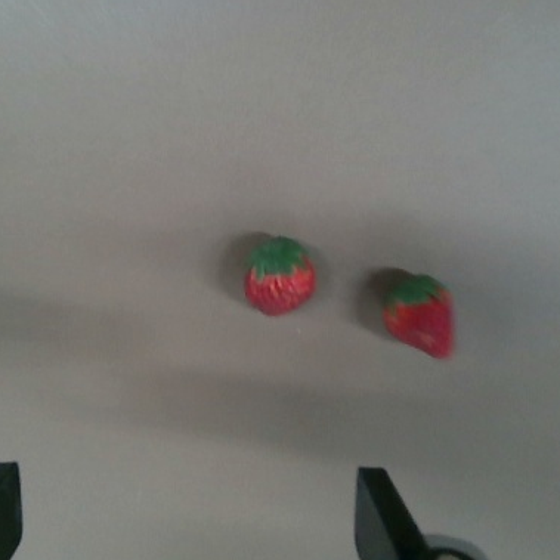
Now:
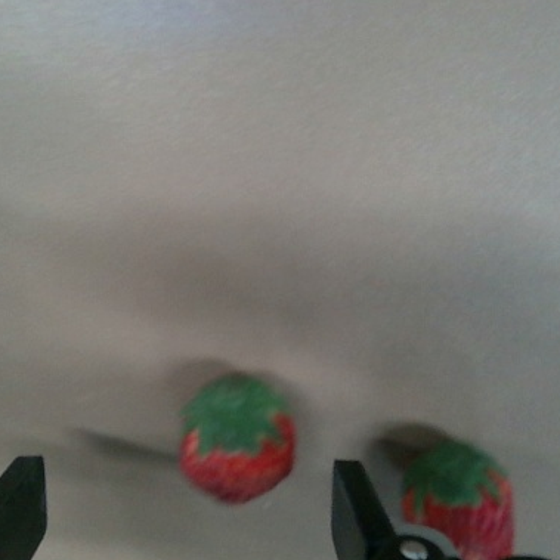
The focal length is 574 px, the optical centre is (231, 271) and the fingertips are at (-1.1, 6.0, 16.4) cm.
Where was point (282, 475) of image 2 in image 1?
[307, 294]
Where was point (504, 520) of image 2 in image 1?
[444, 313]
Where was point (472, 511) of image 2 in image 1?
[423, 307]
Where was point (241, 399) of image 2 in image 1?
[280, 246]
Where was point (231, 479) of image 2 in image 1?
[277, 293]
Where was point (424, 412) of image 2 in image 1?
[394, 258]
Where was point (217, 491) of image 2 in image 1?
[269, 303]
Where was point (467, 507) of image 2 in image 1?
[420, 304]
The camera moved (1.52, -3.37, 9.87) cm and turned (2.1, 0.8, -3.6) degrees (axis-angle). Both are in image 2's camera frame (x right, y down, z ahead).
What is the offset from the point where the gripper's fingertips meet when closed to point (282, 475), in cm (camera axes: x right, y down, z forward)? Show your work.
In image 1: (307, 294)
Lens distortion: small
Corrected for the turn = (307, 294) rotated by (-2.1, -0.8, 3.6) degrees = (297, 320)
Shift in y = 320 − 475 = -155 px
Pixels from centre = 320 − 271 = 49 px
Depth = (focal length × move down − pixels from centre × move ahead) ÷ shift = (574 × (-3.37) − 49 × 9.87) ÷ (-155) = (-1934.38 − 483.63) ÷ (-155) = -2418.01 ÷ (-155) = 15.6 cm
Right of the camera = (x − centre x) × depth ÷ focal length = (282 − 231) × 15.6 ÷ 574 = 1.4 cm
Down from the camera = (y − centre y) × depth ÷ focal length = (475 − 271) × 15.6 ÷ 574 = 5.5 cm
Offset = (right, down, depth) − fingertips = (1.4, 5.5, 15.6) − (-1.1, 6.0, 16.4) = (2.5, -0.5, -0.8) cm
Would the fingertips close on that exact spot? maybe
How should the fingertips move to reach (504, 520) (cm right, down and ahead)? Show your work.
In image 1: (444, 313)
Lens distortion: small
Corrected for the turn = (444, 313) rotated by (-2.1, -0.8, 3.6) degrees = (432, 347)
Shift in y = 347 − 520 = -173 px
Pixels from centre = 347 − 271 = 76 px
Depth = (focal length × move down − pixels from centre × move ahead) ÷ shift = (574 × (-3.37) − 76 × 9.87) ÷ (-173) = (-1934.38 − 750.12) ÷ (-173) = -2684.5 ÷ (-173) = 15.5 cm
Right of the camera = (x − centre x) × depth ÷ focal length = (504 − 231) × 15.5 ÷ 574 = 7.4 cm
Down from the camera = (y − centre y) × depth ÷ focal length = (520 − 271) × 15.5 ÷ 574 = 6.7 cm
Offset = (right, down, depth) − fingertips = (7.4, 6.7, 15.5) − (-1.1, 6.0, 16.4) = (8.5, 0.7, -0.9) cm
Would the fingertips close on that exact spot? no
